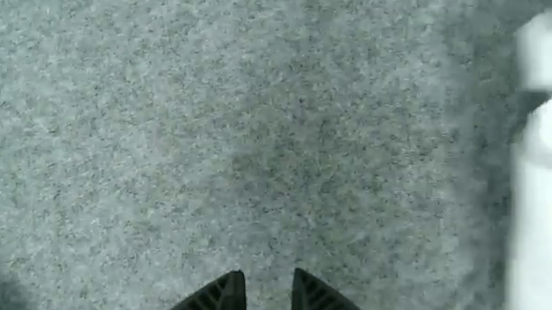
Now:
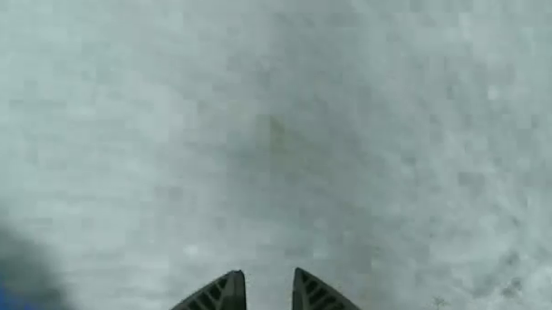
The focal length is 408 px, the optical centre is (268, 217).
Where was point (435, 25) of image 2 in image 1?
[388, 65]
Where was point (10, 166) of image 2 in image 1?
[1, 208]
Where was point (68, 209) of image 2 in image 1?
[55, 247]
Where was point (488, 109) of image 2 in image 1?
[442, 138]
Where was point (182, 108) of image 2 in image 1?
[160, 148]
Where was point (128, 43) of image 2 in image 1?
[109, 92]
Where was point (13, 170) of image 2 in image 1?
[4, 212]
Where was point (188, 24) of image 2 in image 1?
[164, 73]
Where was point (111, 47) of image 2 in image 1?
[94, 96]
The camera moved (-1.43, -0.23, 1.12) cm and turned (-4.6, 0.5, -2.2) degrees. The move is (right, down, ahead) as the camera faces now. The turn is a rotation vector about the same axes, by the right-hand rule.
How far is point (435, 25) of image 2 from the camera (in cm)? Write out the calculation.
In image 1: (388, 65)
Lens distortion: small
Corrected for the turn = (388, 65) rotated by (4.6, -0.5, 2.2) degrees = (395, 32)
Parallax in x = 395 - 435 = -40 px
Pixels from centre = 395 - 268 = 127 px
Depth = (focal length · move right - pixels from centre · move ahead) / parallax = (408 · (-1.43) - 127 · 1.12) / (-40) = (-583.44 - 142.24) / (-40) = -725.68 / (-40) = 18.1 cm
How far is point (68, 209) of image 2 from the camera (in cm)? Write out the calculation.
In image 1: (55, 247)
Lens distortion: small
Corrected for the turn = (55, 247) rotated by (4.6, -0.5, 2.2) degrees = (50, 206)
Parallax in x = 50 - 68 = -18 px
Pixels from centre = 50 - 268 = -218 px
Depth = (focal length · move right - pixels from centre · move ahead) / parallax = (408 · (-1.43) - (-218) · 1.12) / (-18) = (-583.44 - (-244.16)) / (-18) = -339.28 / (-18) = 18.8 cm
